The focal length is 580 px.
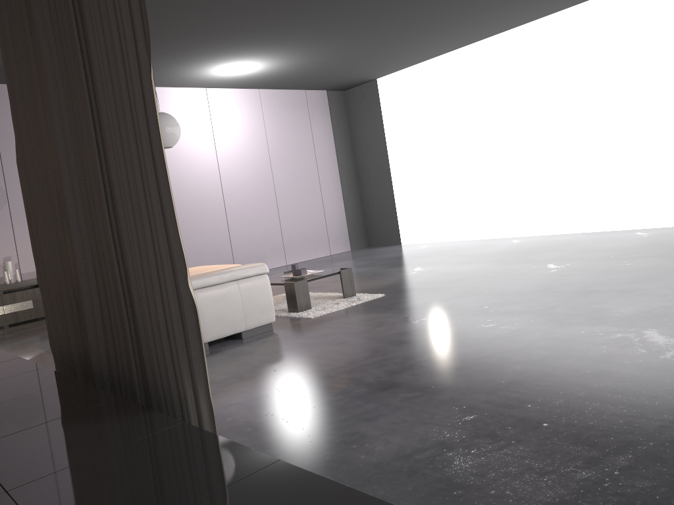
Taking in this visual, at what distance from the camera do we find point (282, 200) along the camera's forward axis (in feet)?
32.5

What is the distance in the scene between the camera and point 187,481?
139 cm

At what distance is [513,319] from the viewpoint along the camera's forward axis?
12.2 feet

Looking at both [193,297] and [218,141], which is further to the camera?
[218,141]

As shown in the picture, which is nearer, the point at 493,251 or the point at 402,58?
the point at 493,251

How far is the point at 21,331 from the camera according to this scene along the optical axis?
6.69 m

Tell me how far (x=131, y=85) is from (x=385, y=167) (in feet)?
28.4

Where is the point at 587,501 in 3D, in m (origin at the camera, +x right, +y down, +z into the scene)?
(0.68, 0.75, 1.58)

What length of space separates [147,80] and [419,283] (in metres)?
4.17

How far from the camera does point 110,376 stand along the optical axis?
273 cm

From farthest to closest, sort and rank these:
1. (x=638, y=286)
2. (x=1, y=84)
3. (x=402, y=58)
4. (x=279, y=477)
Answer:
(x=402, y=58), (x=1, y=84), (x=638, y=286), (x=279, y=477)

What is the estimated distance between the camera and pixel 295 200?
10.1 meters

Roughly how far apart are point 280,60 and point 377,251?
359 centimetres

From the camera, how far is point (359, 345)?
3660mm

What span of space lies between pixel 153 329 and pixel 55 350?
1448mm

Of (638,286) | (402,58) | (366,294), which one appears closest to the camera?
(638,286)

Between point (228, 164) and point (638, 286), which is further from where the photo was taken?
point (228, 164)

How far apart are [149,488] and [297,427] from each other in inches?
44.1

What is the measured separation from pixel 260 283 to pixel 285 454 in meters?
2.37

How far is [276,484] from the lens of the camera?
130 cm

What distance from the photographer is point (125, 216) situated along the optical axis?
91.5 inches

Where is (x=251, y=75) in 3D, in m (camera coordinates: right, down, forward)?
(-1.29, -2.22, 8.76)

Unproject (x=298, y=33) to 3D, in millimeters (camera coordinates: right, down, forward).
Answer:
(-463, -2292, 7007)
